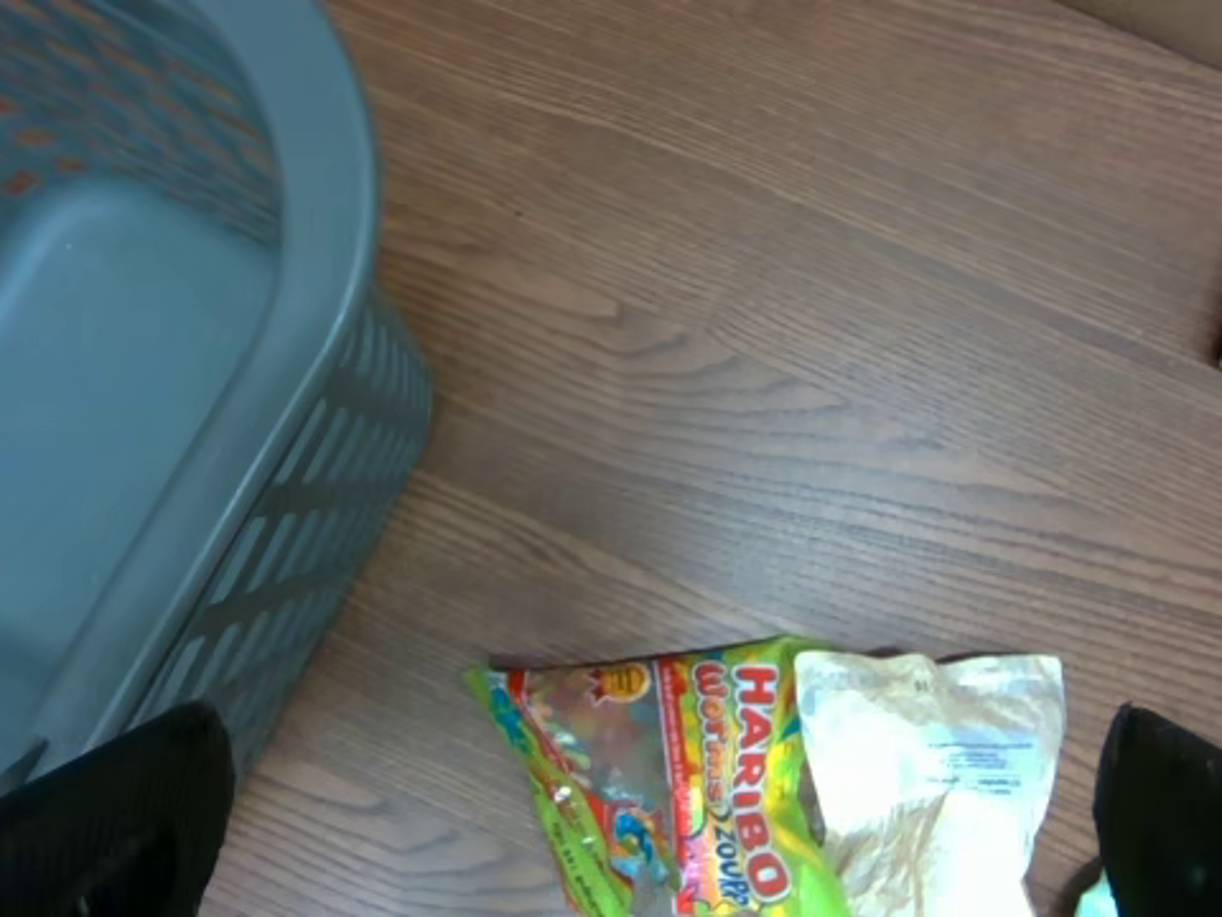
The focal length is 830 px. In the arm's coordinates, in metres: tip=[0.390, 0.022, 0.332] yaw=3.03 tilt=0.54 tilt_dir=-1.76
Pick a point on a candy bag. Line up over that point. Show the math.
Candy bag: at (655, 739)
Spot straight below the gripper: (622, 577)
Offset right in the picture: about 0.016 m
Offset up in the picture: about -0.074 m
Picture right, in the arm's axes = (cos(yaw), sin(yaw)) = (cos(3.03), sin(3.03)) = (-0.994, 0.111)
Picture up, in the arm's axes = (-sin(yaw), cos(yaw)) = (-0.111, -0.994)
Move = offset right * picture right + offset up * picture up = 0.016 * (-0.994, 0.111) + (-0.074) * (-0.111, -0.994) = (-0.008, 0.075) m
New position = tip + move = (0.390, 0.022) + (-0.008, 0.075) = (0.382, 0.097) m
Distance to move = sqrt((-0.008)^2 + 0.075^2) = 0.075 m
Lined up to begin with (within 0.02 m)? 0.075 >= 0.02, so no
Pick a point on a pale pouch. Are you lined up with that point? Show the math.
Pale pouch: at (933, 737)
Spot straight below the gripper: (622, 577)
Offset right in the picture: about 0.145 m
Offset up in the picture: about -0.069 m
Picture right, in the arm's axes = (cos(yaw), sin(yaw)) = (cos(3.03), sin(3.03)) = (-0.994, 0.111)
Picture up, in the arm's axes = (-sin(yaw), cos(yaw)) = (-0.111, -0.994)
Move = offset right * picture right + offset up * picture up = 0.145 * (-0.994, 0.111) + (-0.069) * (-0.111, -0.994) = (-0.136, 0.085) m
New position = tip + move = (0.390, 0.022) + (-0.136, 0.085) = (0.254, 0.107) m
Distance to move = sqrt((-0.136)^2 + 0.085^2) = 0.160 m
Lined up (within 0.02 m)? 0.160 >= 0.02, so no
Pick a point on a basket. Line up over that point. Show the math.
Basket: at (133, 390)
Spot straight below the gripper: (622, 577)
Offset right in the picture: about -0.254 m
Offset up in the picture: about 0.094 m
Picture right, in the arm's axes = (cos(yaw), sin(yaw)) = (cos(3.03), sin(3.03)) = (-0.994, 0.111)
Picture up, in the arm's axes = (-sin(yaw), cos(yaw)) = (-0.111, -0.994)
Move = offset right * picture right + offset up * picture up = -0.254 * (-0.994, 0.111) + 0.094 * (-0.111, -0.994) = (0.242, -0.122) m
New position = tip + move = (0.390, 0.022) + (0.242, -0.122) = (0.632, -0.100) m
Distance to move = sqrt(0.242^2 + (-0.122)^2) = 0.271 m
Lined up to begin with (within 0.02 m)? 0.271 >= 0.02, so no
